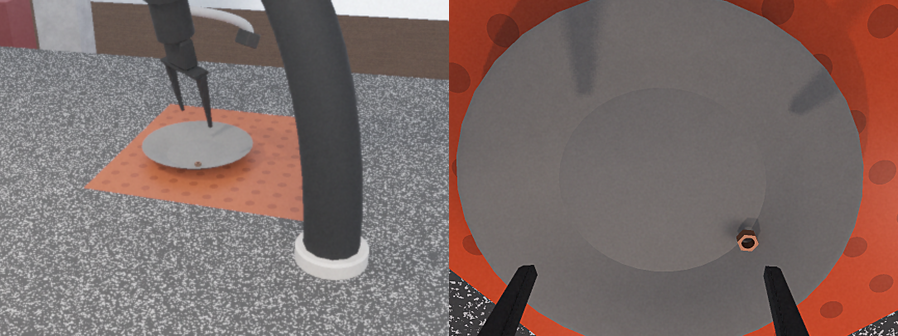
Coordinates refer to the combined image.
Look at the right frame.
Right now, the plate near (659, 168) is 6.1 centimetres from the gripper tips.
